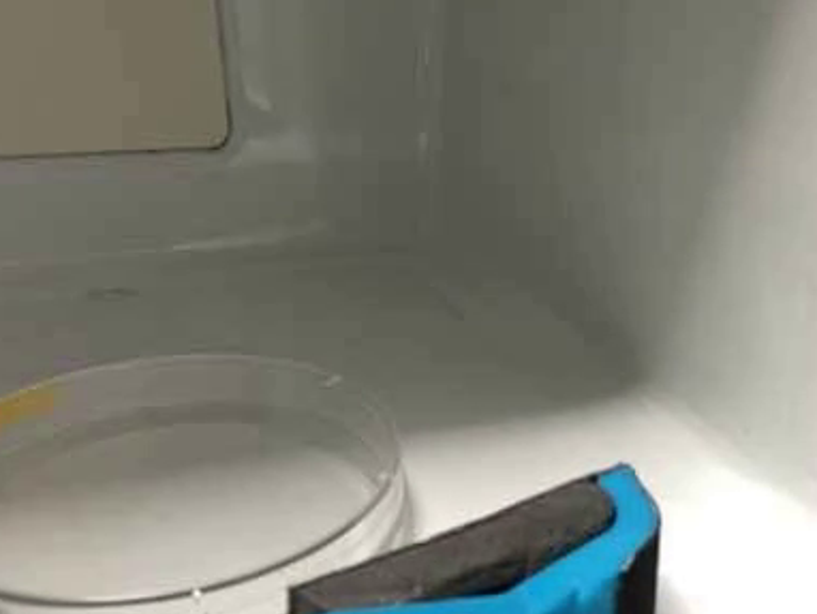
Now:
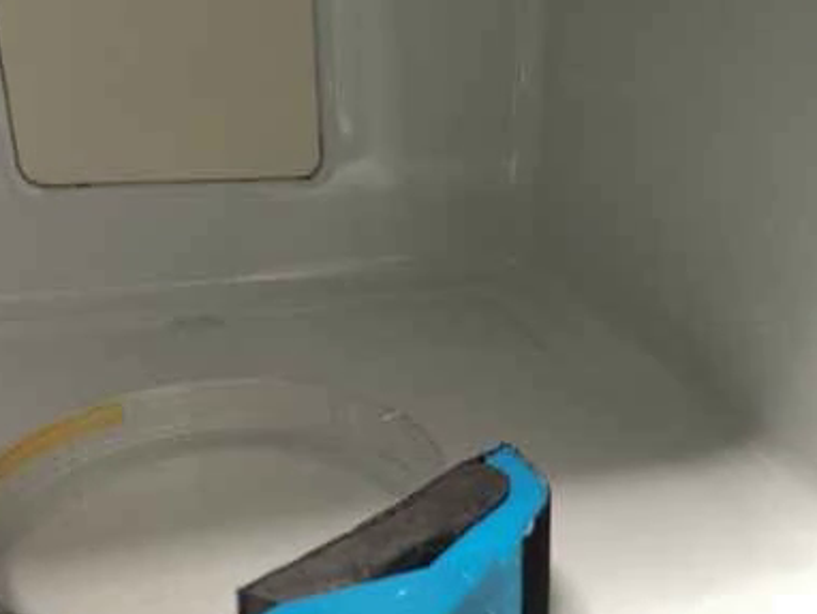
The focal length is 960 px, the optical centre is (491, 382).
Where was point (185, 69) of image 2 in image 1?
[89, 43]
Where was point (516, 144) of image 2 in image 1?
[424, 116]
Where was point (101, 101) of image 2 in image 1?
[6, 76]
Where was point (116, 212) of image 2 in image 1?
[26, 187]
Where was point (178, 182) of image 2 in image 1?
[88, 156]
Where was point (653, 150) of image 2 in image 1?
[547, 118]
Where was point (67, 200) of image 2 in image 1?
out of view
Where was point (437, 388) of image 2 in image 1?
[345, 349]
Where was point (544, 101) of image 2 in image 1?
[449, 73]
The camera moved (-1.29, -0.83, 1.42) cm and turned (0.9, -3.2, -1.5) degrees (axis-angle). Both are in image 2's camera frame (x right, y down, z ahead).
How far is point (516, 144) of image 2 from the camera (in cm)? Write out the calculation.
Same point in image 1: (424, 116)
Lens distortion: small
With the camera's turn undone = (424, 116) rotated by (-0.9, 3.2, 1.5) degrees = (485, 132)
Parallax in x = 485 - 516 = -31 px
Pixels from centre = 485 - 491 = -6 px
Depth = (focal length * move right - pixels from centre * move ahead) / parallax = (960 * (-1.29) - (-6) * 1.42) / (-31) = (-1238.4 - (-8.52)) / (-31) = -1229.88 / (-31) = 39.7 cm
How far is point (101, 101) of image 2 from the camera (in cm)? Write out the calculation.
Same point in image 1: (6, 76)
Lens distortion: small
With the camera's turn undone = (6, 76) rotated by (-0.9, 3.2, 1.5) degrees = (81, 89)
Parallax in x = 81 - 101 = -20 px
Pixels from centre = 81 - 491 = -410 px
Depth = (focal length * move right - pixels from centre * move ahead) / parallax = (960 * (-1.29) - (-410) * 1.42) / (-20) = (-1238.4 - (-582.2)) / (-20) = -656.2 / (-20) = 32.8 cm
